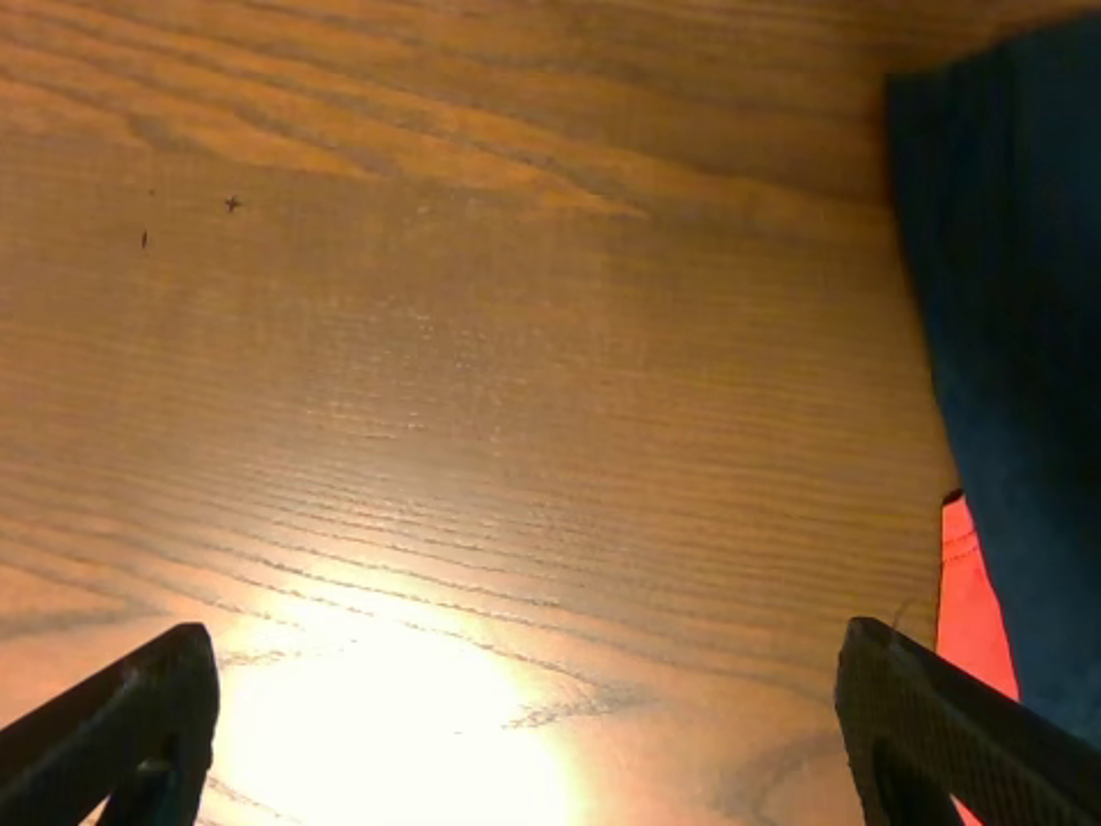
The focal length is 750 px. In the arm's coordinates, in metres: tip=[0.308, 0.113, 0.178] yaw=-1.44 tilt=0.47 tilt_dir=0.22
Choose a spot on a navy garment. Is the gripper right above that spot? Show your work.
Navy garment: pixel (1074, 141)
Where the gripper would land: (546, 522)
Offset right in the image ~ 0.194 m
Offset up in the image ~ 0.142 m
Image right, in the arm's axes = (cos(yaw), sin(yaw)) = (cos(-1.44), sin(-1.44)) = (0.130, -0.991)
Image up, in the arm's axes = (-sin(yaw), cos(yaw)) = (0.991, 0.130)
Move = offset right * image right + offset up * image up = 0.194 * (0.130, -0.991) + 0.142 * (0.991, 0.130) = (0.166, -0.174) m
New position = tip + move = (0.308, 0.113) + (0.166, -0.174) = (0.474, -0.061) m
Distance to move = sqrt(0.166**2 + (-0.174)**2) = 0.240 m
Lined up (within 0.02 m)? 0.240 >= 0.02, so no
